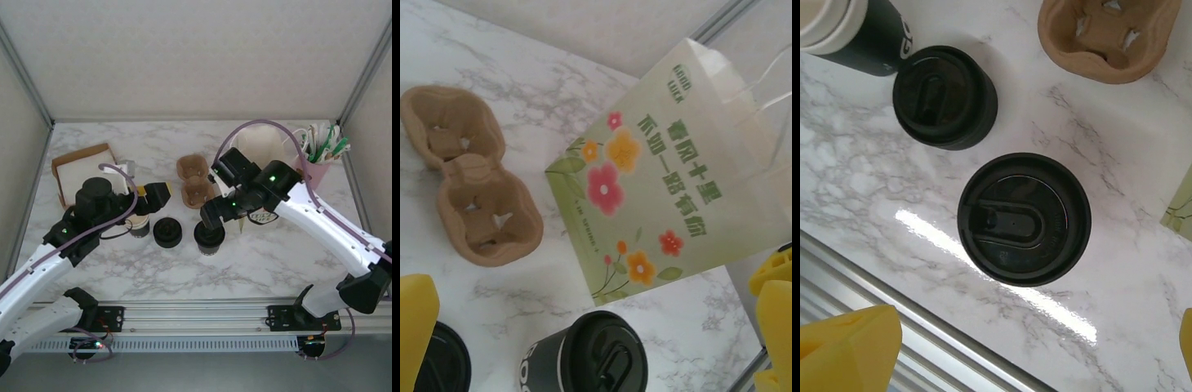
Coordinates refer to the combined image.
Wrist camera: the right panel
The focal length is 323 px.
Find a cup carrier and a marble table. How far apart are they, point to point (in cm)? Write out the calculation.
Cup carrier: pixel (1108, 37), depth ~ 29.4 cm
Marble table: pixel (1144, 261), depth ~ 31.0 cm
Difference in the image plane ~ 21.3 cm
Depth difference = 31.0 - 29.4 = 1.6 cm
Distance = sqrt(difference in the image plane**2 + depth difference**2) = sqrt(21.3**2 + 1.6**2) = 21.4 cm
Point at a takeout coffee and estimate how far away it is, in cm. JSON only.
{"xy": [1024, 218], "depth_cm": 19.6}
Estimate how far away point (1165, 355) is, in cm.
31.3
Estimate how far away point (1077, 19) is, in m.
0.289
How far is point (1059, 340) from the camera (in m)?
0.326
